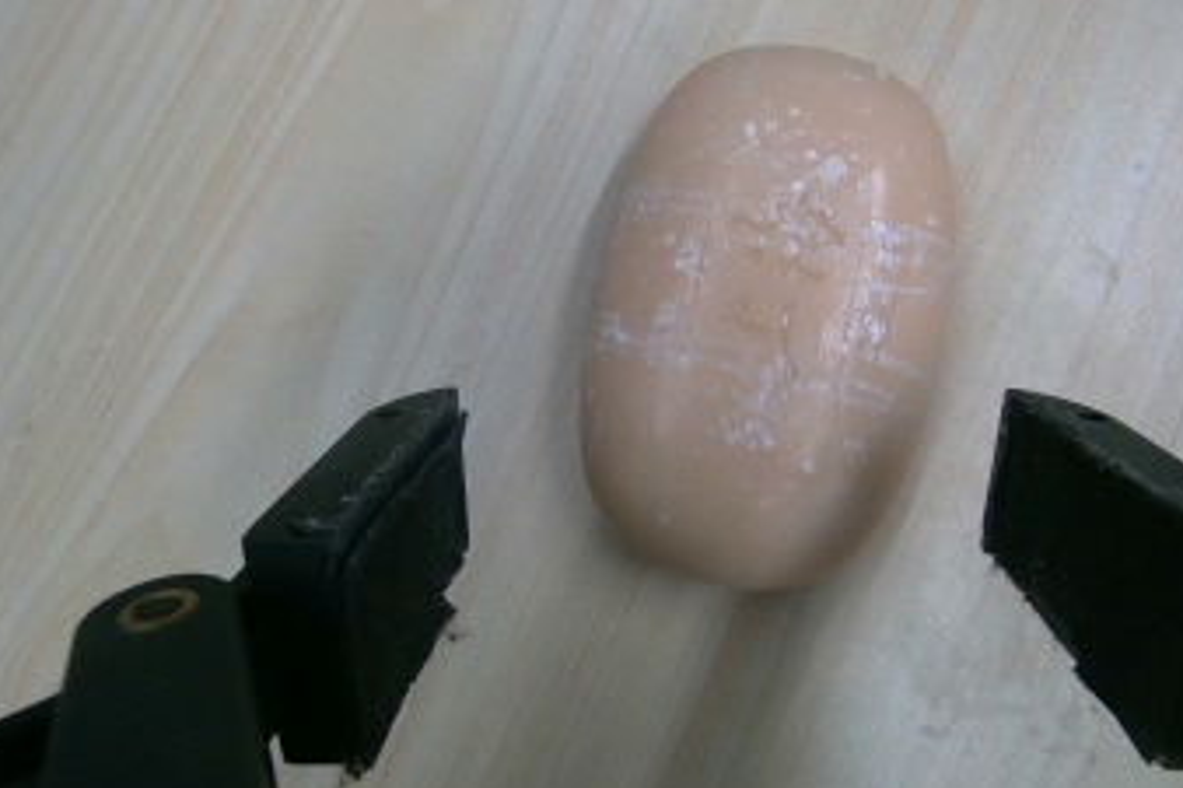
**Question:** how long the soap at pixel column 761, row 344 is?
a) 0.356 meters b) 0.087 meters c) 0.176 meters d) 0.718 meters
**Answer:** b

**Question:** How wide is the soap at pixel column 761, row 344 from the gripper's point of view?
a) 0.034 meters b) 0.056 meters
**Answer:** b

